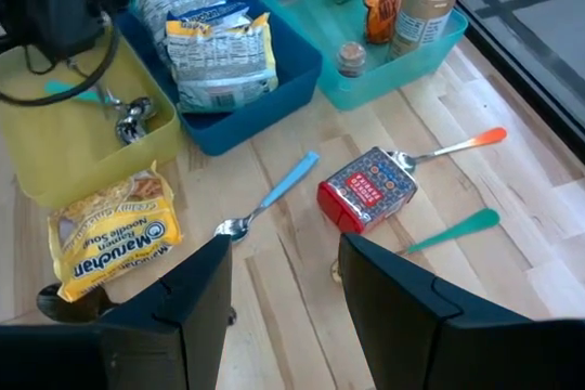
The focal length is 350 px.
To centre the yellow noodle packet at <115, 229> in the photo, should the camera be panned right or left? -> left
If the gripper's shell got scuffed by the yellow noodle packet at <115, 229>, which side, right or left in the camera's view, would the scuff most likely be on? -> left
